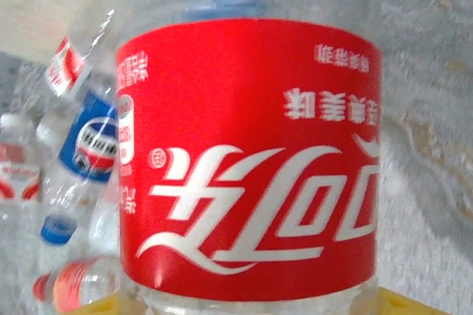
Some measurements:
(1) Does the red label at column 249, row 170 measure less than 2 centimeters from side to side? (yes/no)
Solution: No
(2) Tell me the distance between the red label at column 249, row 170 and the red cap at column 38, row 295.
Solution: 38.2 centimeters
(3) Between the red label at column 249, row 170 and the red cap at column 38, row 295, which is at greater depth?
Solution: The red cap
